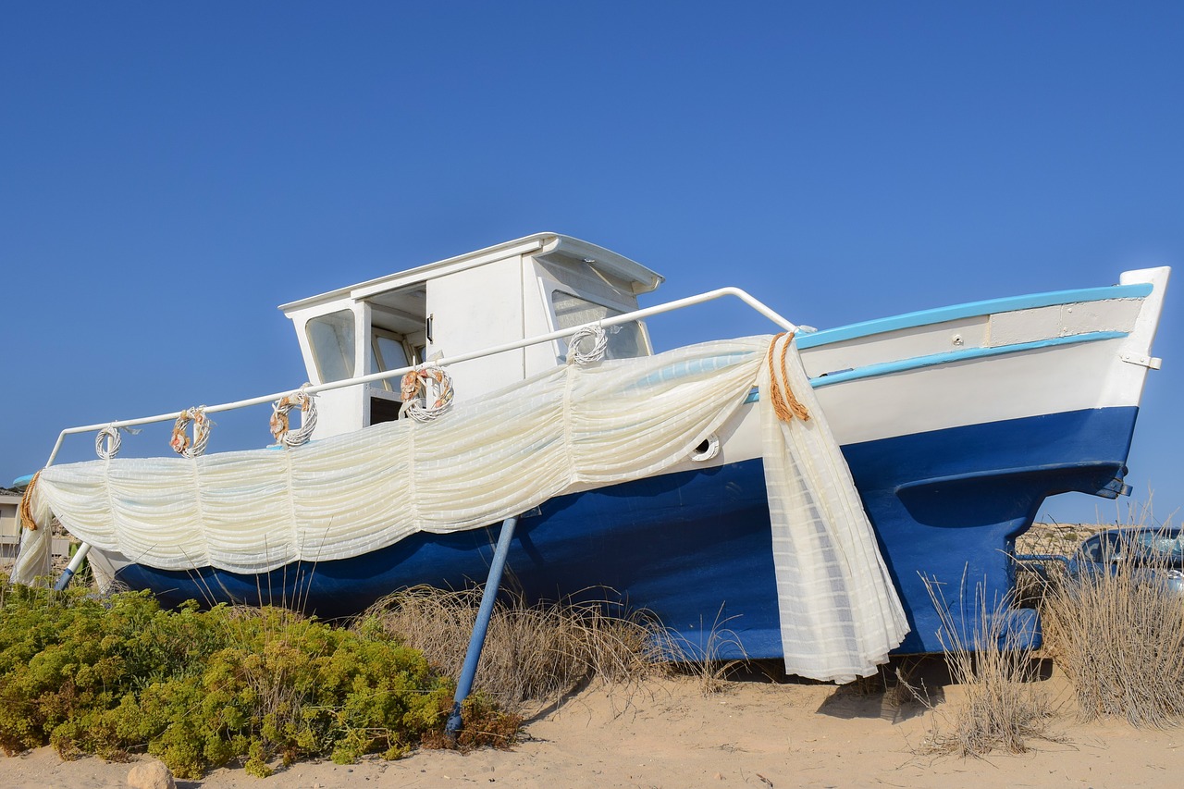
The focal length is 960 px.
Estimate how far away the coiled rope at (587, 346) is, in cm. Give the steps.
Edges: (587, 326), (587, 365)
Actual size ~ 24.5 cm
Apparent size = 365 - 326 = 39 px
Distance = focal length * actual size / apparent size = 960 * 24.5 / 39 = 603.1 cm
